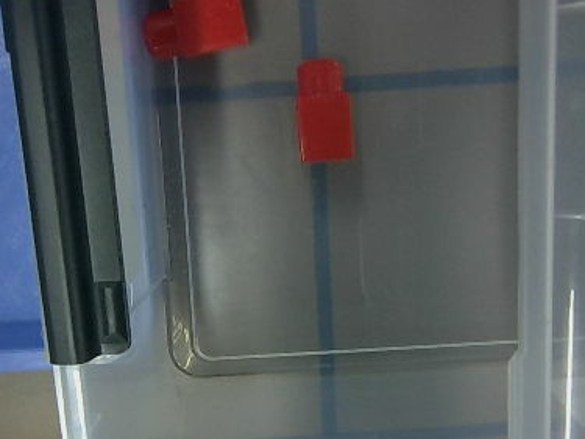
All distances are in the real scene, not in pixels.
**Compute the norm of the vector from the spot at pixel <80, 230> to the spot at pixel <60, 213>.**
1.1 centimeters

**From the camera, how far is the spot at pixel <501, 19>?**
45.2 centimeters

**The spot at pixel <237, 85> from the spot at pixel <501, 19>, distance?**
16.5 centimeters

**If you measured from the camera, how much farther would the spot at pixel <308, 380> be than the spot at pixel <60, 213>?**
20.1 centimeters

**The spot at pixel <64, 61> and the spot at pixel <203, 113>: how much farther off is the second one?**
17.3 centimeters

